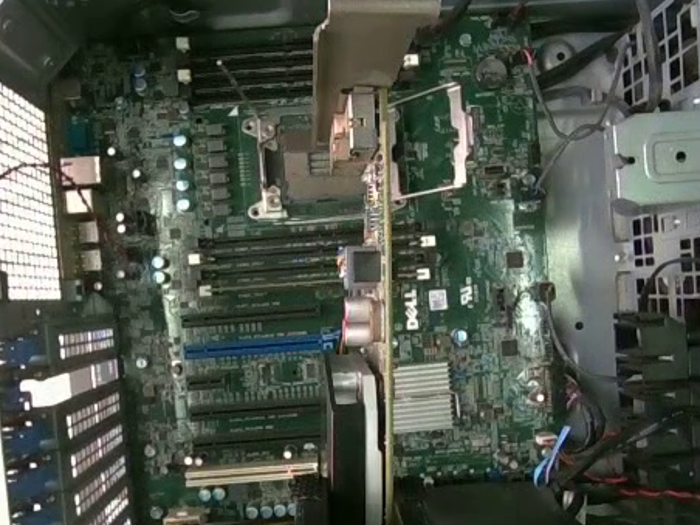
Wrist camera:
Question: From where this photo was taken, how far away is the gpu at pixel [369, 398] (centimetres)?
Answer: 13.9 cm.

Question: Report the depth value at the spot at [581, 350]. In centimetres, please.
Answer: 42.3 cm.

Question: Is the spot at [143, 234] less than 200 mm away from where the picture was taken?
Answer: No.

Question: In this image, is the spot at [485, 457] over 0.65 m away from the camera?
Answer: No.

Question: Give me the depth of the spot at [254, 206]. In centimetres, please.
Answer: 40.1 cm.

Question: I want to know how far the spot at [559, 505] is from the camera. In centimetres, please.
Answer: 34.0 cm.

